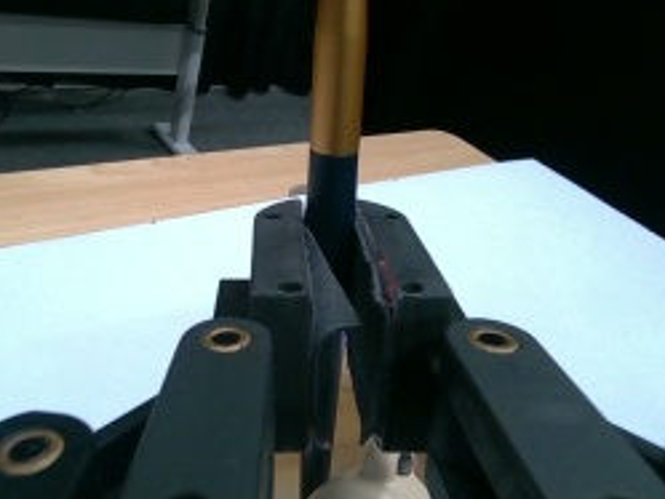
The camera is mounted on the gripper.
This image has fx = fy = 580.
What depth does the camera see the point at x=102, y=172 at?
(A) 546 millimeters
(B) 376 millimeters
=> (B) 376 millimeters
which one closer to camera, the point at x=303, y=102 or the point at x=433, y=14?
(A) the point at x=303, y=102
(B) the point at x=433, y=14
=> (B) the point at x=433, y=14
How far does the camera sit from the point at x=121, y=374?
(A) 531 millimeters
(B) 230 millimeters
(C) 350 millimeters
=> (B) 230 millimeters
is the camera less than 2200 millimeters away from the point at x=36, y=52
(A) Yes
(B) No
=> (A) Yes
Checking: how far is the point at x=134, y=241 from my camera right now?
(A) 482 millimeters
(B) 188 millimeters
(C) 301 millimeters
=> (C) 301 millimeters
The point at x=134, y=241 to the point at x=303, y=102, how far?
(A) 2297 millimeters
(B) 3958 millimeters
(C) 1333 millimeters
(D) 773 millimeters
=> (A) 2297 millimeters
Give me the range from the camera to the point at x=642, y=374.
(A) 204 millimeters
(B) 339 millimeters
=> (B) 339 millimeters
